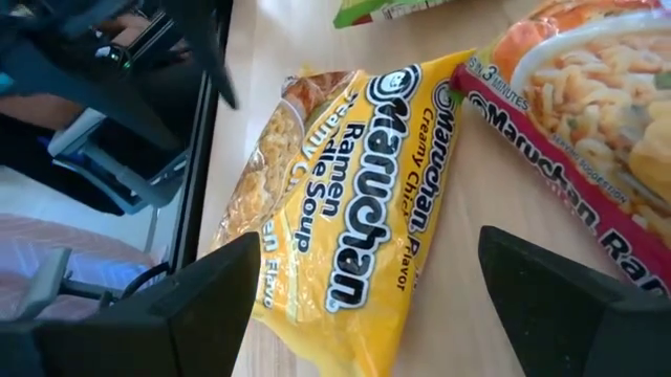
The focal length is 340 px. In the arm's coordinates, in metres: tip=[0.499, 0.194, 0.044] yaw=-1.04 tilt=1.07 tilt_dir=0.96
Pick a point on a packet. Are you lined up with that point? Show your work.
Packet: pixel (579, 40)
Spot straight below the gripper: (385, 258)
Offset right in the image ≈ 0.073 m
Offset up in the image ≈ 0.042 m
Image right, in the arm's axes = (cos(yaw), sin(yaw)) = (cos(-1.04), sin(-1.04)) = (0.506, -0.862)
Image up, in the arm's axes = (-sin(yaw), cos(yaw)) = (0.862, 0.506)
Move = offset right × image right + offset up × image up = 0.073 × (0.506, -0.862) + 0.042 × (0.862, 0.506) = (0.073, -0.042) m
New position = tip + move = (0.499, 0.194) + (0.073, -0.042) = (0.572, 0.152) m
Length of the move = √(0.073² + (-0.042)²) = 0.084 m
Lined up (within 0.02 m)? 0.084 ≥ 0.02, so no
